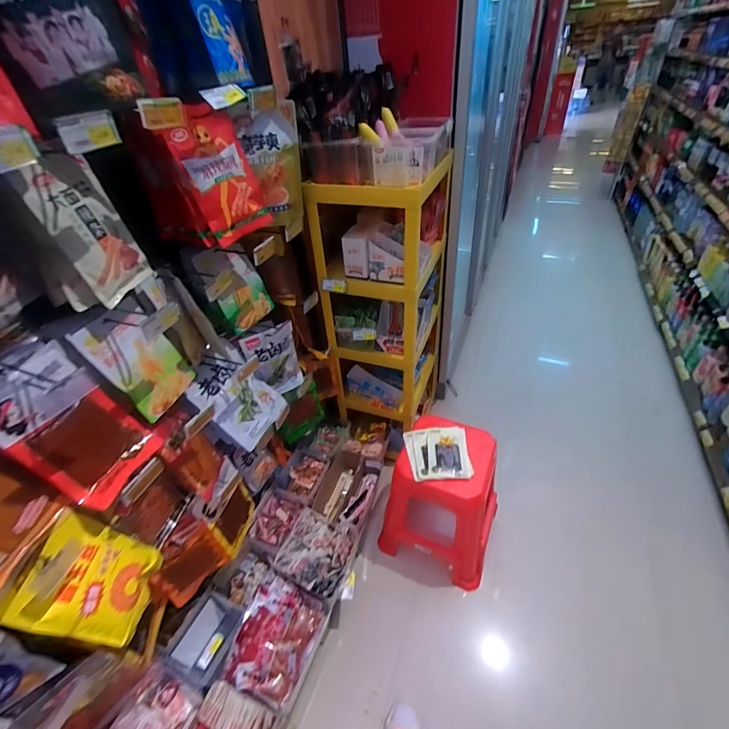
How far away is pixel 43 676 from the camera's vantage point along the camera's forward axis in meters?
0.693

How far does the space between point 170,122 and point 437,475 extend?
3.571ft

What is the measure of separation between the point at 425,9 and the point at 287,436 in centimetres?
145.1

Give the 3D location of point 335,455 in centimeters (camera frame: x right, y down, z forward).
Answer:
(-12.2, 38.2, 153.2)

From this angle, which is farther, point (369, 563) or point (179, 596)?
point (369, 563)

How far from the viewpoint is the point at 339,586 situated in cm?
119.0

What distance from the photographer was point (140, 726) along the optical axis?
3.145 ft

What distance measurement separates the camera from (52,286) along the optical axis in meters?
0.659

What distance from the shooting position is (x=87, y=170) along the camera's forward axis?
2.173 feet

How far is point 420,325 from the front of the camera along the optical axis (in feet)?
4.438

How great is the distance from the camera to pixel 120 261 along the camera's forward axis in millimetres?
722

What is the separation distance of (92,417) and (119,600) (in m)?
0.364

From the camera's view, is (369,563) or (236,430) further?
(369,563)

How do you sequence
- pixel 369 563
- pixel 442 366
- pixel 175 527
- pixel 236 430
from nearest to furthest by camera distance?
pixel 175 527
pixel 236 430
pixel 369 563
pixel 442 366

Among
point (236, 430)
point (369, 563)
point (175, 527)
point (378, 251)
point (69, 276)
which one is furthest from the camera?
point (369, 563)

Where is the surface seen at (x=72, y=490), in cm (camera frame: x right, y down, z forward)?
(-55.2, 23.9, 69.4)

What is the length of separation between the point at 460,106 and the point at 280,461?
1.357 m

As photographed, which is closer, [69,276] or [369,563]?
[69,276]

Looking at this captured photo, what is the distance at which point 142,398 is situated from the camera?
80.6 centimetres

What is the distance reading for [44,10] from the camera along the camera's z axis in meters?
0.510

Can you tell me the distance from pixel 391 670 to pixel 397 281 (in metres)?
1.368

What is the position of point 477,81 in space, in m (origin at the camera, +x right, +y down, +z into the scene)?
(0.499, -1.252, 1.622)

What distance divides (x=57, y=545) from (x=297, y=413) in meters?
0.821
